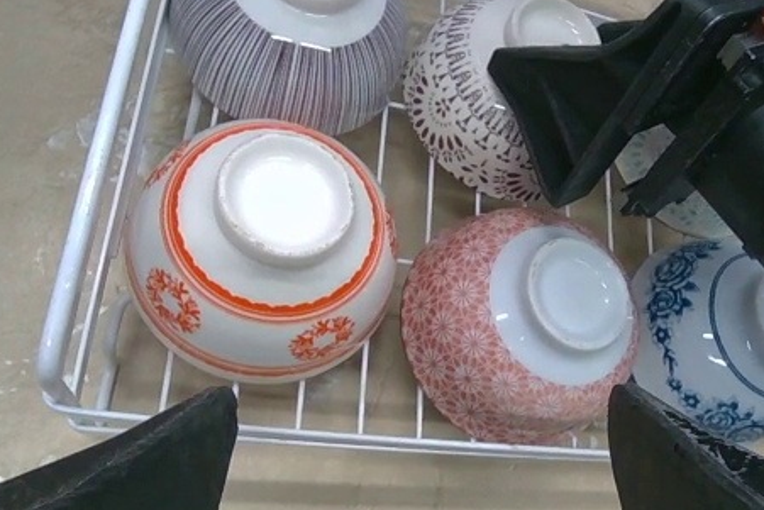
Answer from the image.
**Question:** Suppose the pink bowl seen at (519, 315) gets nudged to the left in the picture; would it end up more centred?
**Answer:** Yes.

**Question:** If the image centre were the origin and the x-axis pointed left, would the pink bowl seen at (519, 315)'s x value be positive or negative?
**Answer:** Negative.

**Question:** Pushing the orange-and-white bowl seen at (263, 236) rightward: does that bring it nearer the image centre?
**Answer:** Yes.

